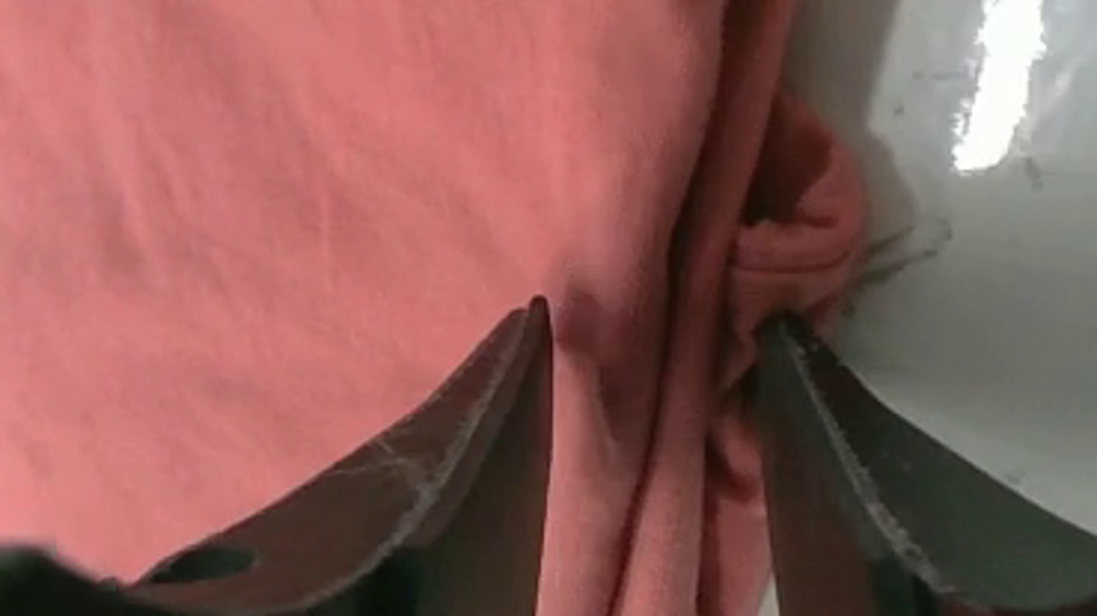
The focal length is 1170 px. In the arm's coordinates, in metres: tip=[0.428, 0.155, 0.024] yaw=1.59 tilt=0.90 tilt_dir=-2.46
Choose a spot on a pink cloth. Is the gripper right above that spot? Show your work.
Pink cloth: at (307, 69)
Going straight down, the gripper lands at: (654, 340)
Error right in the image ≈ -0.056 m
Error up in the image ≈ 0.032 m
Image right, in the arm's axes = (cos(yaw), sin(yaw)) = (cos(1.59), sin(1.59)) = (-0.019, 1.000)
Image up, in the arm's axes = (-sin(yaw), cos(yaw)) = (-1.000, -0.019)
Move = error right × image right + error up × image up = -0.056 × (-0.019, 1.000) + 0.032 × (-1.000, -0.019) = (-0.031, -0.057) m
New position = tip + move = (0.428, 0.155) + (-0.031, -0.057) = (0.397, 0.098) m
Length of the move = √((-0.031)² + (-0.057)²) = 0.065 m
Lined up (within 0.02 m)? 0.065 ≥ 0.02, so no
